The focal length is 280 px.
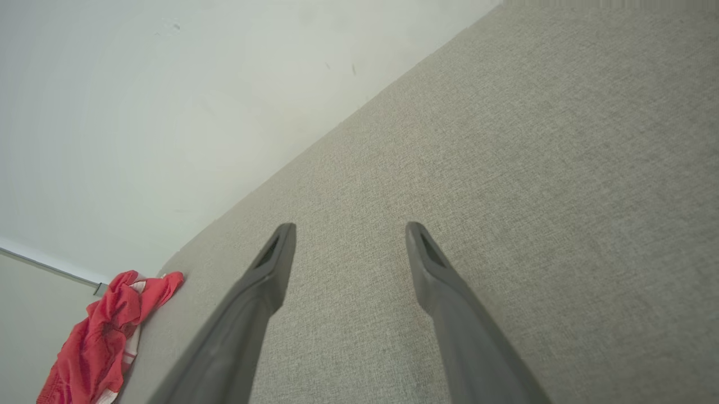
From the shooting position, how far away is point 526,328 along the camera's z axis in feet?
0.41

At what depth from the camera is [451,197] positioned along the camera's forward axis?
182 mm

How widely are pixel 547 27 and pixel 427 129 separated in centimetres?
12.9

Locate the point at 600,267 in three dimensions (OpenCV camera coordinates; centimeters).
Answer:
(10.9, 3.0, 11.9)

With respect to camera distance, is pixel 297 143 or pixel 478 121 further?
pixel 297 143

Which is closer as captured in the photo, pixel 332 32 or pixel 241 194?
pixel 332 32

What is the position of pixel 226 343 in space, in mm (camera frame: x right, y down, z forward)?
(-29, 32, 61)

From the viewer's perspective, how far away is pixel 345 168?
0.29 meters

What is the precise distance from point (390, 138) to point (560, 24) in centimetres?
16.4

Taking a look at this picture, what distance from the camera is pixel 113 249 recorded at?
0.79m

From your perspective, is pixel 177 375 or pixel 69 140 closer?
pixel 177 375

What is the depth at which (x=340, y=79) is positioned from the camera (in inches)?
19.75

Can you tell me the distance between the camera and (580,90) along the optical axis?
16.7cm

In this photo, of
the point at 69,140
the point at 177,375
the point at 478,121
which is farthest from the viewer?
the point at 69,140

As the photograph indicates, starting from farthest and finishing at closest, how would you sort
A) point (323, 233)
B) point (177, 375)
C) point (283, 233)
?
point (323, 233) > point (283, 233) > point (177, 375)

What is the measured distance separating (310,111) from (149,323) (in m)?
0.45

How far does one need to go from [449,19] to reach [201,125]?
0.50 m

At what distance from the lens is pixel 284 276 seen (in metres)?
0.09

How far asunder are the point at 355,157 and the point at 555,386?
0.763 feet

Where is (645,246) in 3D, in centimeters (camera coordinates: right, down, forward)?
(12.4, 1.9, 11.2)

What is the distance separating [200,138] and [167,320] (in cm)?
36.2

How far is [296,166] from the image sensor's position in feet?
1.29

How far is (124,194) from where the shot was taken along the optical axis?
2.161ft
